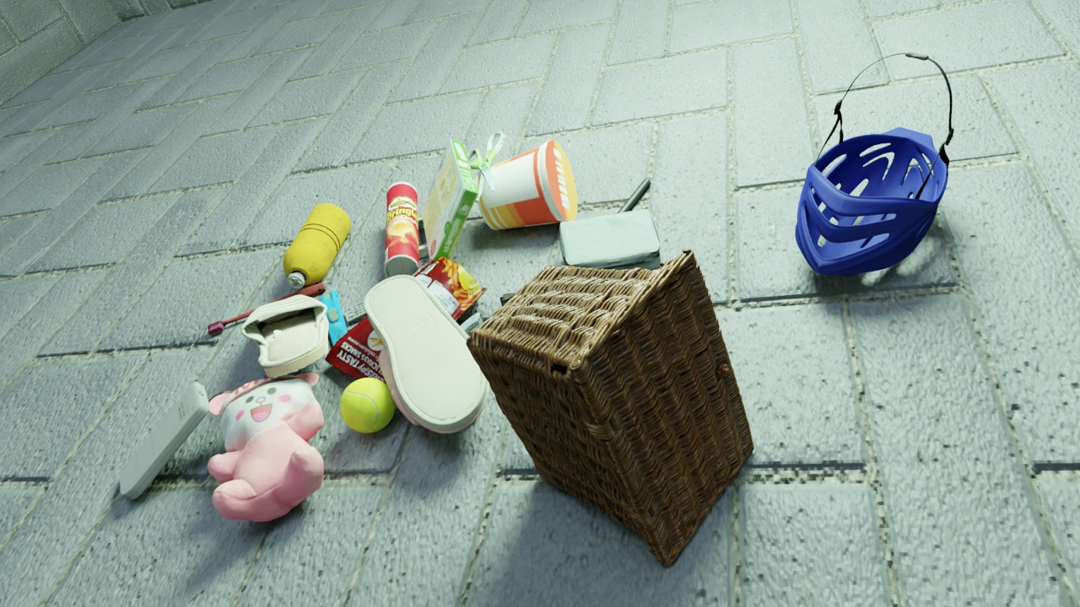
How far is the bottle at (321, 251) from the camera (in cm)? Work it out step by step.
Edges: (338, 206), (292, 288)
Real span across the line of sight ≈ 15.0 cm
Span in the image = √((338 − 292)² + (288 − 206)²) = 94 px
Focal length ≈ 770 px
Distance from the camera = focal length × real span / span in the image = 770 × 15.0 / 94 = 122.9 cm
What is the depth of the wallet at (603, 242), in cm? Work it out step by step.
Edges: (560, 241), (658, 237)
Real span across the line of sight ≈ 13.4 cm
Span in the image = √((658 − 560)² + (241 − 237)²) = 98 px
Distance from the camera = focal length × real span / span in the image = 770 × 13.4 / 98 = 105.3 cm
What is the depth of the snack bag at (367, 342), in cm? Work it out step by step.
Edges: (348, 374), (468, 271)
Real span across the line of sight ≈ 21.2 cm
Span in the image = √((468 − 348)² + (374 − 271)²) = 158 px
Distance from the camera = focal length × real span / span in the image = 770 × 21.2 / 158 = 103.3 cm
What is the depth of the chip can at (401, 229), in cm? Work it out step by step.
Edges: (401, 182), (401, 274)
Real span across the line of sight ≈ 14.2 cm
Span in the image = 274 − 182 = 92 px
Distance from the camera = focal length × real span / span in the image = 770 × 14.2 / 92 = 118.8 cm
